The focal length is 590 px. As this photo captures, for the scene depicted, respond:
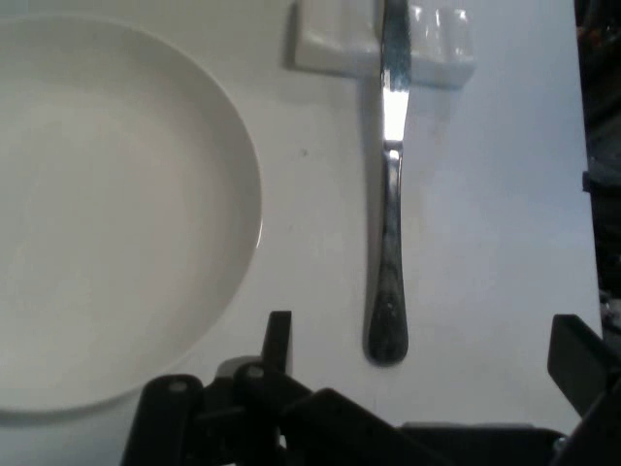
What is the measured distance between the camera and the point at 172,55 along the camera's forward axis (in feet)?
0.965

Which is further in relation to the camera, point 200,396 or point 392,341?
point 392,341

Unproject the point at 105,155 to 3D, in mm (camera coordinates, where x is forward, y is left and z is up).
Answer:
(298, 104, 39)

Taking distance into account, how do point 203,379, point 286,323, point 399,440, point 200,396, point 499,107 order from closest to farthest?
point 399,440 < point 200,396 < point 286,323 < point 203,379 < point 499,107

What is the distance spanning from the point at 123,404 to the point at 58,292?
6.0cm

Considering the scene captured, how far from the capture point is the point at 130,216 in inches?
11.50

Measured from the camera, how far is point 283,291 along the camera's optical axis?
301mm

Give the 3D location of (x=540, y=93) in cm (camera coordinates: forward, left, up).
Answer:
(36.4, -14.1, 8.5)

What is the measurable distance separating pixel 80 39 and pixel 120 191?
0.254 feet

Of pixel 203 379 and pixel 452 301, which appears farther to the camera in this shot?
pixel 452 301

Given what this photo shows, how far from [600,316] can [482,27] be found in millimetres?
187

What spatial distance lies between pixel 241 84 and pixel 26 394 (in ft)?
0.617

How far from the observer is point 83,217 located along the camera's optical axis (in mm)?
287

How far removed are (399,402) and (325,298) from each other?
0.209ft

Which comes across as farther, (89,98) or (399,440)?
(89,98)

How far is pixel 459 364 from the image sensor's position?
0.309 metres

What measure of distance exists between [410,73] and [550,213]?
0.376 ft

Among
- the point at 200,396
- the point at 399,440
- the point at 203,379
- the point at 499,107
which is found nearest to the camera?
the point at 399,440

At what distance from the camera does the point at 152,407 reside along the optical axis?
0.113m

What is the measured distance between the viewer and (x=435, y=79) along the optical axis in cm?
34.4

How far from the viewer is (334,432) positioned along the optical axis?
0.104 m

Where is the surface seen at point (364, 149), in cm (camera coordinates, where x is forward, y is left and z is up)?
(33.2, -3.0, 4.7)

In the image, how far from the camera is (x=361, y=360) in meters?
0.300
